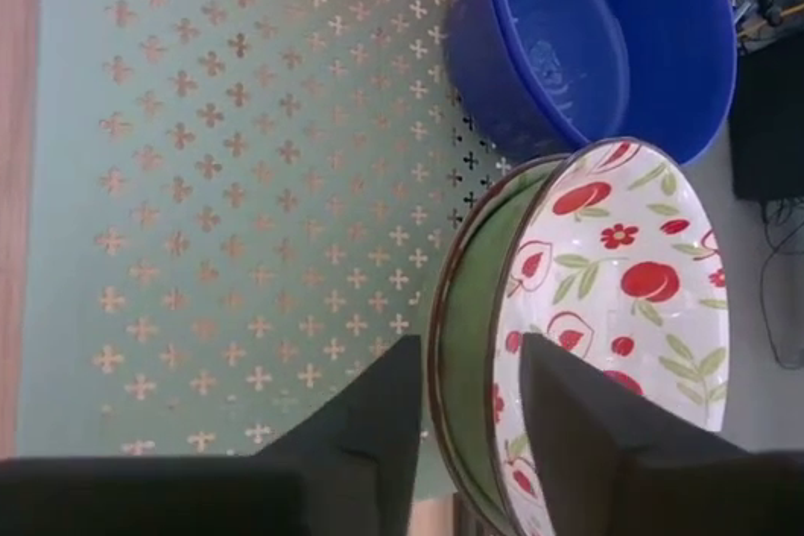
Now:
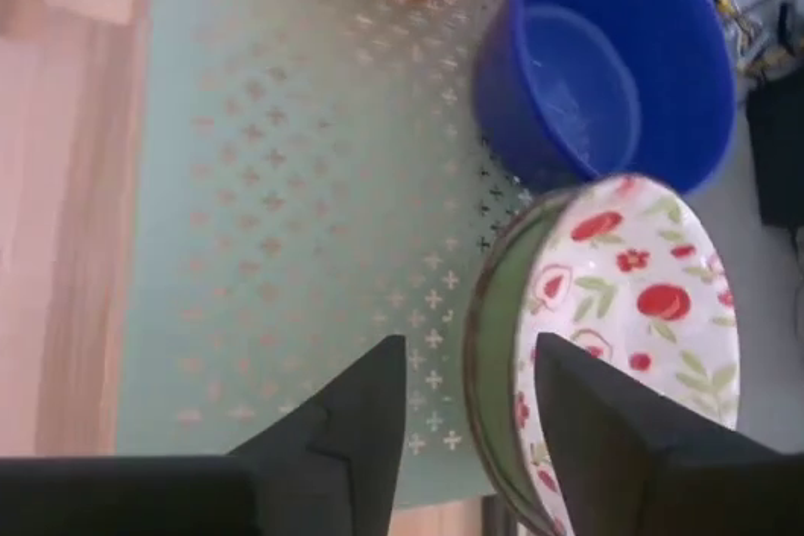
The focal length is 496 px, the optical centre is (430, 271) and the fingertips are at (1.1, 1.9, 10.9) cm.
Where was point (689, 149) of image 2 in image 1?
[685, 116]
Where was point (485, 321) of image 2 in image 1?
[456, 306]
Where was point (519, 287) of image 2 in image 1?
[496, 270]
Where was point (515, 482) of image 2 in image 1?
[482, 482]
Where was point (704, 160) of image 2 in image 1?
[701, 128]
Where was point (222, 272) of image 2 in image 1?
[144, 251]
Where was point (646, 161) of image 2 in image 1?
[637, 128]
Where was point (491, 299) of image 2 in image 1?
[463, 282]
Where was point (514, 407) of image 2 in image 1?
[490, 401]
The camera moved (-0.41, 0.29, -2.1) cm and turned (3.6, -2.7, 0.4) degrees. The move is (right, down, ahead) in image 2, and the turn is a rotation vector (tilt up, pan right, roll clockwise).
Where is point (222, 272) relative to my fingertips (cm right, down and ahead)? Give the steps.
Same point in image 1: (144, 251)
Lens distortion: small
With the camera's turn undone = (144, 251) rotated by (-3.6, 2.7, -0.4) degrees = (174, 284)
Parallax in x = 174 - 222 = -48 px
Pixels from centre = 174 - 430 = -256 px
Depth = (focal length × move right - pixels from centre × move ahead) / parallax = (496 × (-0.41) - (-256) × (-2.1)) / (-48) = (-203.36 - 537.6) / (-48) = -740.96 / (-48) = 15.4 cm
Right of the camera = (x - centre x) × depth / focal length = (222 - 430) × 15.4 / 496 = -6.5 cm
Down from the camera = (y - centre y) × depth / focal length = (272 - 271) × 15.4 / 496 = 0.0 cm
From the fingertips = (right, down, depth) - fingertips = (-6.5, 0.0, 15.4) - (1.1, 1.9, 10.9) = (-7.6, -1.9, 4.5) cm
Between the fingers? no
